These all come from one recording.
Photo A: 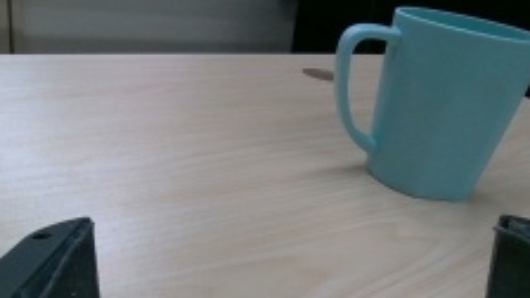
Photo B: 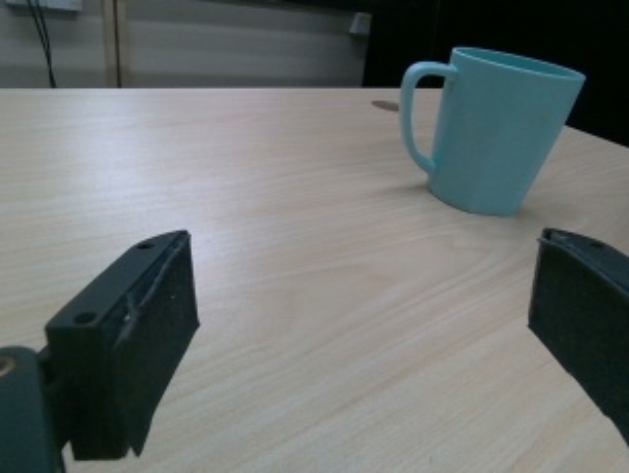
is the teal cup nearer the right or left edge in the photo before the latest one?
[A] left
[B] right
[B] right
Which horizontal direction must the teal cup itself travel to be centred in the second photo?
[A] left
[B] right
[A] left
